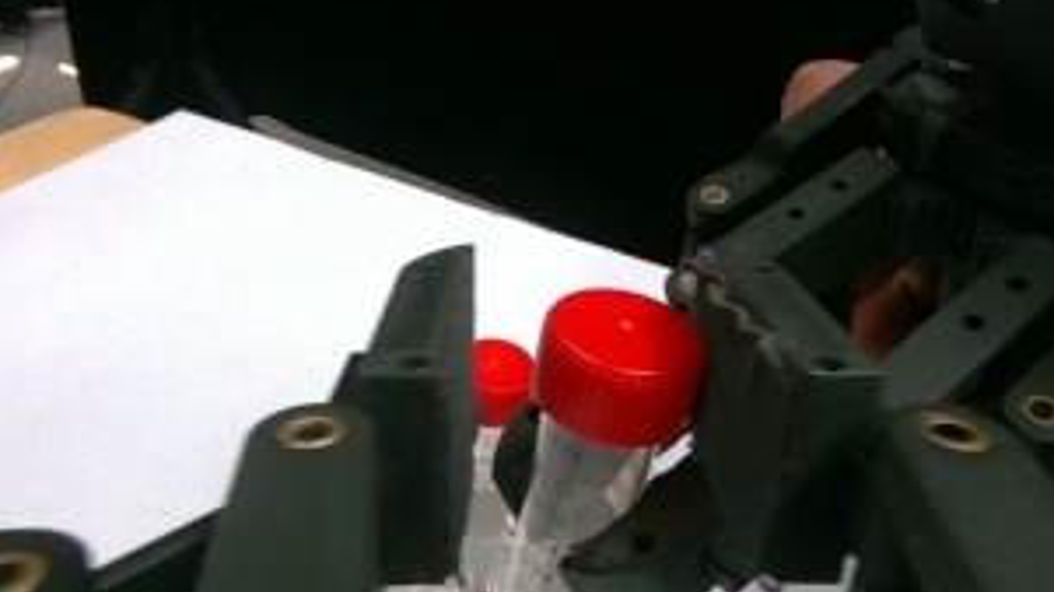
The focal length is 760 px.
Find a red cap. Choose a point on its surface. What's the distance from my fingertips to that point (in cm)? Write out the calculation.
Where the fingertips would meet: at (579, 335), depth ≈ 11.4 cm
Red cap: at (621, 362), depth ≈ 9.1 cm
Ahead = object depth - fingertip depth = 9.1 - 11.4 = -2.3 cm
Right of the fingertips ≈ 0.3 cm
Down from the fingertips ≈ 0.2 cm
Total distance = √(ahead² + right² + down²) = √((-2.3)² + 0.3² + 0.2²) = 2.3 cm
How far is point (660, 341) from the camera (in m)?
0.095
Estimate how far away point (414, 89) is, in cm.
115.1
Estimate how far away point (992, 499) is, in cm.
6.0
